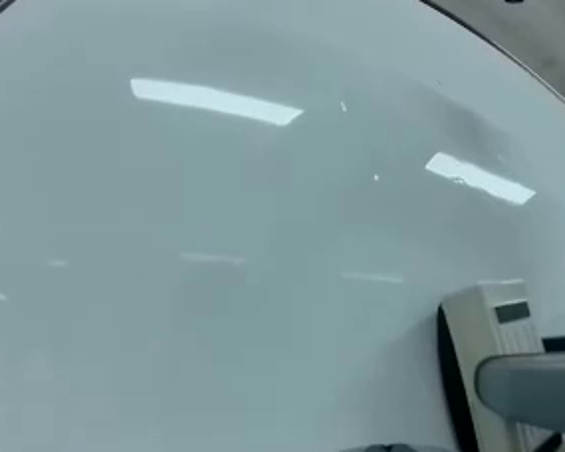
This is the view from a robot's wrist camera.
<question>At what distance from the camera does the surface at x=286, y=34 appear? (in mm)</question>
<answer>255 mm from the camera.</answer>
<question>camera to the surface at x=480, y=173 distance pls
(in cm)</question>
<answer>I'd estimate 24 cm.</answer>
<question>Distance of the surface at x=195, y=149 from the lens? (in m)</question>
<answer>The camera is 0.18 m from the surface at x=195, y=149.</answer>
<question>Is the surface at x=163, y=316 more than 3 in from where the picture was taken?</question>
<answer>yes</answer>
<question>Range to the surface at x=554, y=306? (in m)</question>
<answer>Roughly 0.19 m from the viewpoint.</answer>
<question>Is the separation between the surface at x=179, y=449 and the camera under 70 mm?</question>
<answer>no</answer>
